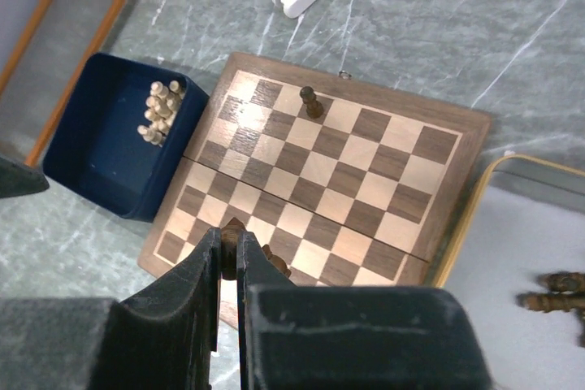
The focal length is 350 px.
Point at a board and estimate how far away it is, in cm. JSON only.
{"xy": [340, 183], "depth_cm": 35.3}
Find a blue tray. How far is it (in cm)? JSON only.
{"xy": [117, 170], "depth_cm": 49.8}
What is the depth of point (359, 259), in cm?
33.3
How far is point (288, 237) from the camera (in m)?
0.363
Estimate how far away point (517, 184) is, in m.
0.316
